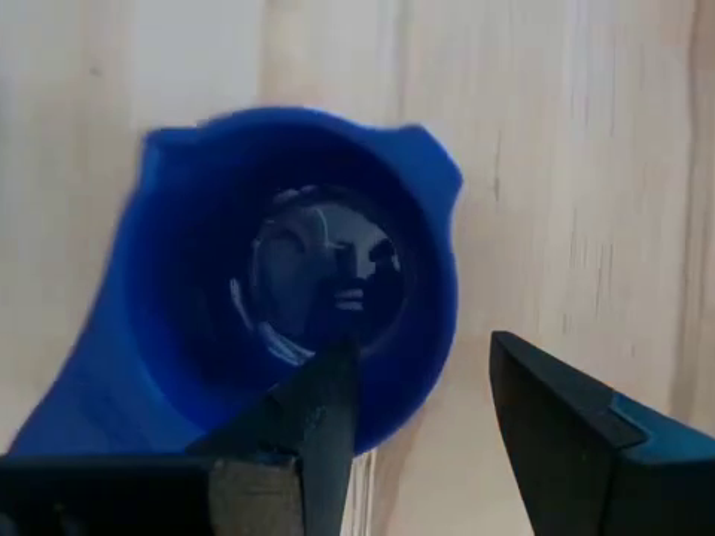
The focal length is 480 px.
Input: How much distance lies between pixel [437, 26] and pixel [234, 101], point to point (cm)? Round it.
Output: 6 centimeters
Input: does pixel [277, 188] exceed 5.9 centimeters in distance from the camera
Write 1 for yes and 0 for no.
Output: 1
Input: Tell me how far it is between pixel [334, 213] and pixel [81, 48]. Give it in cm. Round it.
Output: 10 centimeters
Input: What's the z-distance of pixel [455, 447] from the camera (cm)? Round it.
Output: 14 centimeters
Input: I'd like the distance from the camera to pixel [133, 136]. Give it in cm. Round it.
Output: 16 centimeters
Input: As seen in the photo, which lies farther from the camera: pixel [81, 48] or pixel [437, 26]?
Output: pixel [81, 48]
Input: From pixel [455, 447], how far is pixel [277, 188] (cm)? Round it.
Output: 9 centimeters
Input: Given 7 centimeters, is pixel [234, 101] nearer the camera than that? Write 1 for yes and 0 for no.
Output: 0
